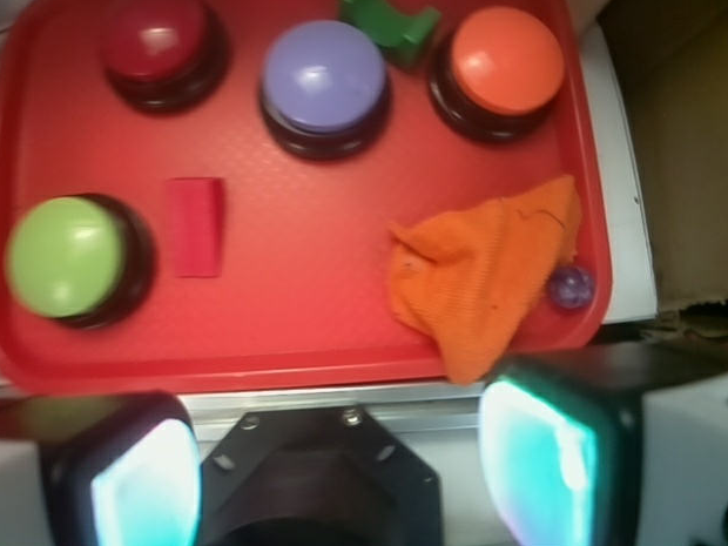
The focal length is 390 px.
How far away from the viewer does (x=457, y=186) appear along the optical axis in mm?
260

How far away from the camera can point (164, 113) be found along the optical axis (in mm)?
253

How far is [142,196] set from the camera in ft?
0.812

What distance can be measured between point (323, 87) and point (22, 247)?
0.205 metres

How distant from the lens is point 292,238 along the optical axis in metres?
0.250

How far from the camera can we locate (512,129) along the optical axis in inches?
9.91

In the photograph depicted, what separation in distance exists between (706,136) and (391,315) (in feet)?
0.751

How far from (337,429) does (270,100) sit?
7.81 inches

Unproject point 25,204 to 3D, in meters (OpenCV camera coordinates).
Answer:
(-0.237, -0.048, 0.244)

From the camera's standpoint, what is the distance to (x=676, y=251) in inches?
10.20

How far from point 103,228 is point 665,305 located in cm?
37.2

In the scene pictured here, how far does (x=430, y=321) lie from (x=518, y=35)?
0.182m

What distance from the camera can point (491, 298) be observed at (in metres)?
0.209

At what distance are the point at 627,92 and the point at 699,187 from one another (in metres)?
0.092

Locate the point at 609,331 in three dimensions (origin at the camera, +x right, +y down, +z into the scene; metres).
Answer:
(0.172, 0.041, 0.269)

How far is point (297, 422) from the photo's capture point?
0.727ft

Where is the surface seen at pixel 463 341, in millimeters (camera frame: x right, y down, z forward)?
(52, 36, 206)

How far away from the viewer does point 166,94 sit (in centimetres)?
24.3
